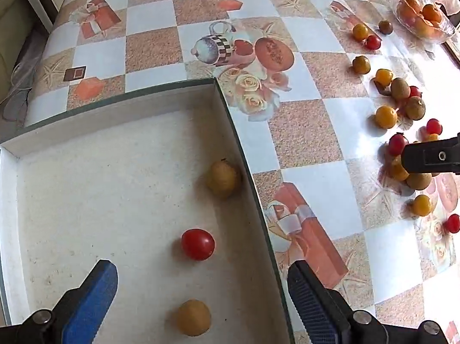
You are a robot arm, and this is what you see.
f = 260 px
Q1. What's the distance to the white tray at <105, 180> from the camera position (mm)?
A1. Close to 210 mm.

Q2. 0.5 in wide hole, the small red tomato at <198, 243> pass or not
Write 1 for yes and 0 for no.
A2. 0

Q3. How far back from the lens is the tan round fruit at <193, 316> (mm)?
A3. That's 160 mm.

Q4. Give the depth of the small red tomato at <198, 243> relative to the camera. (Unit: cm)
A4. Close to 17.8 cm.

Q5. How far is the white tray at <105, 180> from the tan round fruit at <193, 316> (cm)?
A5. I'd say 12.9 cm.

